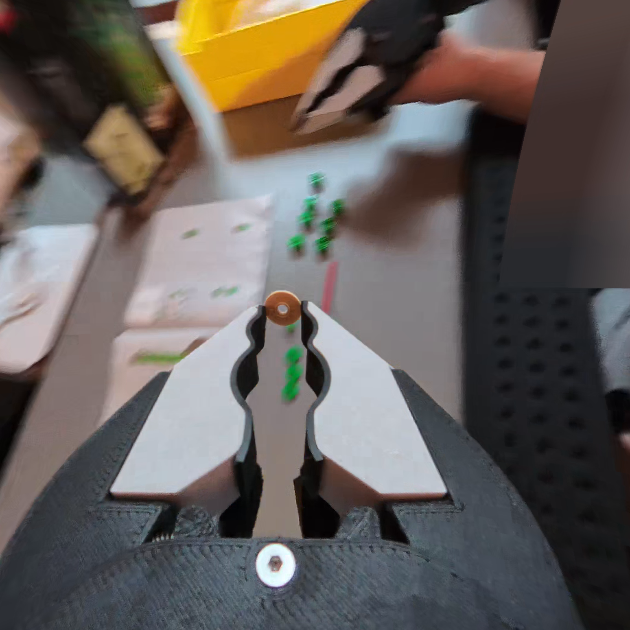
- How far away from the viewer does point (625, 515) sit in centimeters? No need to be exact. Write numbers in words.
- Twenty-four centimetres.
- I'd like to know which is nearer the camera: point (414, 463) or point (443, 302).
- Point (414, 463).
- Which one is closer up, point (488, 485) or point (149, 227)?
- Point (488, 485).
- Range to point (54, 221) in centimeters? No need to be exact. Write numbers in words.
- Fifty-one centimetres.
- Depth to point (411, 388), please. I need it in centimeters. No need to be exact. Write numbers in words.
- Nine centimetres.
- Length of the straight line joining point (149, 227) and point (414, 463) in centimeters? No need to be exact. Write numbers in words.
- Fifty centimetres.
